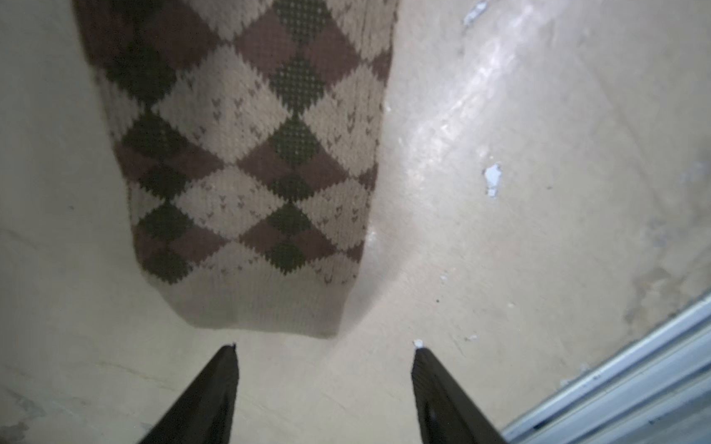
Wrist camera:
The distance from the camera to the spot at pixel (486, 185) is 97 mm.
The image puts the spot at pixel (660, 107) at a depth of 88 mm.
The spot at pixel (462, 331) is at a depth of 132 mm.
